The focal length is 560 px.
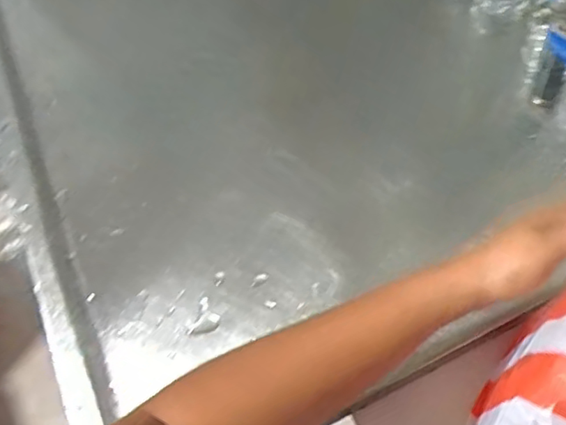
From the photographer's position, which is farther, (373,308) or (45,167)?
(45,167)

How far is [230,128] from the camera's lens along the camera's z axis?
65.0cm

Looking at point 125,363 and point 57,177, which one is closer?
point 125,363

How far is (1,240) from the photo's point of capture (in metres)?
0.945

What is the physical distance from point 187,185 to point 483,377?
1.137 ft

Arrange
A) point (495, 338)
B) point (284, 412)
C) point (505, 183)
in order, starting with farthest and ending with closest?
point (505, 183)
point (495, 338)
point (284, 412)

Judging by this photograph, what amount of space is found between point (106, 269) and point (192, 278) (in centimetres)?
8.5

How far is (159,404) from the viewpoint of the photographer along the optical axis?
1.152ft

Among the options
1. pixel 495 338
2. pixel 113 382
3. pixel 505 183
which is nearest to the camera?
pixel 495 338

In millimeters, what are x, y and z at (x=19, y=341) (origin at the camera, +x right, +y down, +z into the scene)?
(-592, 310, 1464)

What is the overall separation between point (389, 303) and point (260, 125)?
34.9 centimetres

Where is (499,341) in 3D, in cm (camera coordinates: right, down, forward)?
(19.4, 11.6, 46.4)

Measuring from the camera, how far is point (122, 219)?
601mm

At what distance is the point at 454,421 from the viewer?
467 mm

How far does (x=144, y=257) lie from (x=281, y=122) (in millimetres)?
206

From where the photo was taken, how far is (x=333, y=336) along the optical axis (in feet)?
1.131

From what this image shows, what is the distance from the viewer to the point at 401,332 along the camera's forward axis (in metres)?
0.347

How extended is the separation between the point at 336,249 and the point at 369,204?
0.057m

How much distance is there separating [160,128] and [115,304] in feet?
0.649

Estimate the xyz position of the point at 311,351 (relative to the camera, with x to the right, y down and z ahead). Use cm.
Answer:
(2.0, 8.7, 34.4)

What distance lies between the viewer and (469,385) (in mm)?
468

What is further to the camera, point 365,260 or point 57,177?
point 57,177

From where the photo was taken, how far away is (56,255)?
1.933 ft
